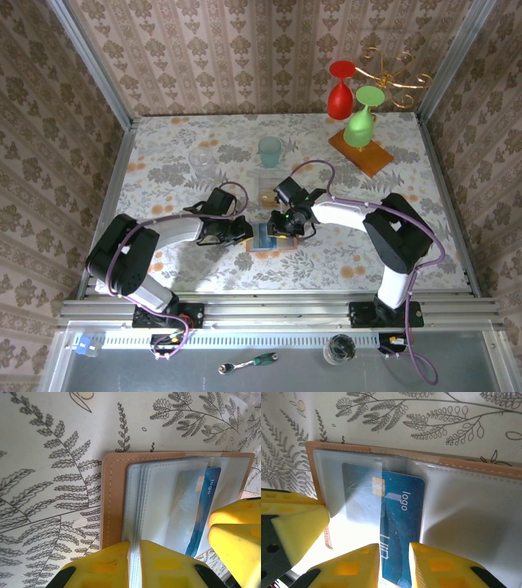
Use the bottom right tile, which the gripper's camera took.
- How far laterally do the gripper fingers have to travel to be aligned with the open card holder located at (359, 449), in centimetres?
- 2.2 cm left, approximately.
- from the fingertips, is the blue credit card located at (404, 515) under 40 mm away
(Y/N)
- Y
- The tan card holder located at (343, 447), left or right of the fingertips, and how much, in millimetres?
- It comes to 34 mm left.
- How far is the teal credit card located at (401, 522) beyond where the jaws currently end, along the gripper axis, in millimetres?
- About 9 mm along the axis.
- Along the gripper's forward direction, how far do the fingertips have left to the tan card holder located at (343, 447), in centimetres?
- 3.9 cm ahead.
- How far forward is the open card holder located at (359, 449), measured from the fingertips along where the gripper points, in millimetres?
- 32 mm.
